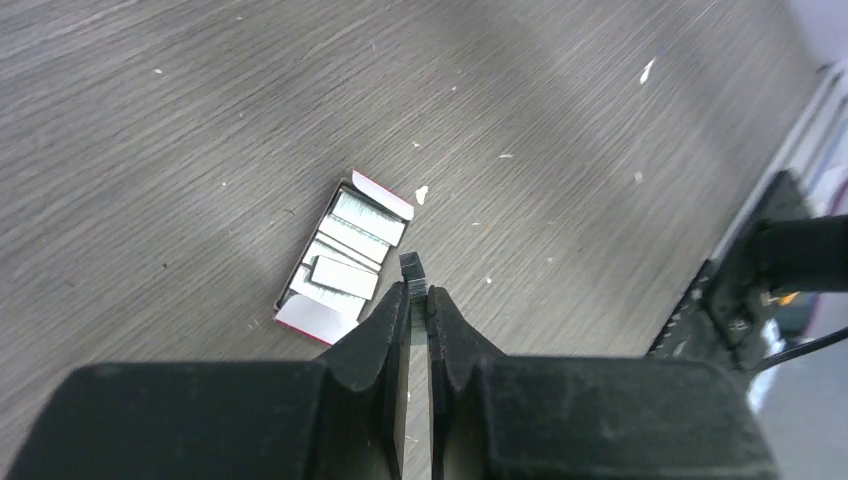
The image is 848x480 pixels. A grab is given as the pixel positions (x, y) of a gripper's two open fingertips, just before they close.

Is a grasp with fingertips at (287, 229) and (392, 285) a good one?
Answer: Yes

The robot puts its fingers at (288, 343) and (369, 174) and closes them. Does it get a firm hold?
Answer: Yes

